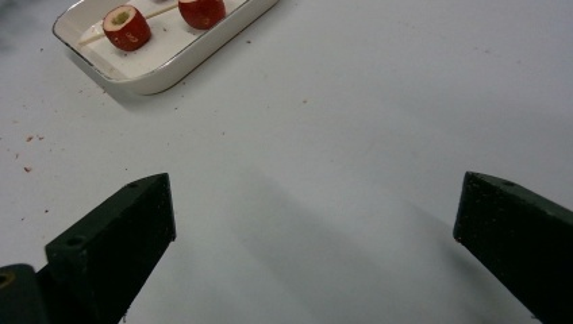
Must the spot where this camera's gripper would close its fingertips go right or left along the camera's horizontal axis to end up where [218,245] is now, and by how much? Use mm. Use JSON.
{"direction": "left", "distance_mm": 37}

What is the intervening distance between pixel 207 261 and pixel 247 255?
0.057 ft

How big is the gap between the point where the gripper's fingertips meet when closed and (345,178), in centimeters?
2.3

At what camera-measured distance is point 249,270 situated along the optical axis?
11.5 centimetres

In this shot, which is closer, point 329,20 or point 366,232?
point 366,232

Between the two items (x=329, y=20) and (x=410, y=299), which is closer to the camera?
(x=410, y=299)

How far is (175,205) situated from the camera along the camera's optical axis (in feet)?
0.451

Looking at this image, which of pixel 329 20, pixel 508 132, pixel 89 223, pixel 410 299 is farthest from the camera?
pixel 329 20

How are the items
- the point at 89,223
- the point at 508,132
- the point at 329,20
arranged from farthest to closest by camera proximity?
1. the point at 329,20
2. the point at 508,132
3. the point at 89,223

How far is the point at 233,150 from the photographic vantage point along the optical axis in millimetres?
149

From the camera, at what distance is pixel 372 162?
0.129 metres

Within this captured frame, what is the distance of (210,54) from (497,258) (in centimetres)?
18.3

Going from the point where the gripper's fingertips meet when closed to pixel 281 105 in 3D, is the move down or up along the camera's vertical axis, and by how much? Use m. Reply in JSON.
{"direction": "up", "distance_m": 0.037}

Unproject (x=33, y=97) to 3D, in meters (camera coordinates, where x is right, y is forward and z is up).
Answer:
(-0.186, 0.214, 0.047)

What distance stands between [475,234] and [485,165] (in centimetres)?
5.1

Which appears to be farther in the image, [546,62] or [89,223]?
[546,62]

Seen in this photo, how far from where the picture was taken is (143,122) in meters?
0.175

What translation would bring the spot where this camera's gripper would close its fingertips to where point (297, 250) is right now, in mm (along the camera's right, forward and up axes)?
(-4, 3, -28)

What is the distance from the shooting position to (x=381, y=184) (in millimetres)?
123

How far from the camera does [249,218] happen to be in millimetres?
127

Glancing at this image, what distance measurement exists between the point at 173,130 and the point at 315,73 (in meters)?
0.086

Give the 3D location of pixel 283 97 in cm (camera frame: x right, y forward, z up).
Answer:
(-0.2, 16.2, 3.5)

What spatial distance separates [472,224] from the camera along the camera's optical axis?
81 mm

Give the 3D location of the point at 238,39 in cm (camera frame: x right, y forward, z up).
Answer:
(-3.2, 20.0, 8.3)

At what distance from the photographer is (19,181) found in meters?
0.169

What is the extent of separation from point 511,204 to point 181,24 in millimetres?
230

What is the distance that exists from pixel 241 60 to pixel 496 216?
0.161 metres
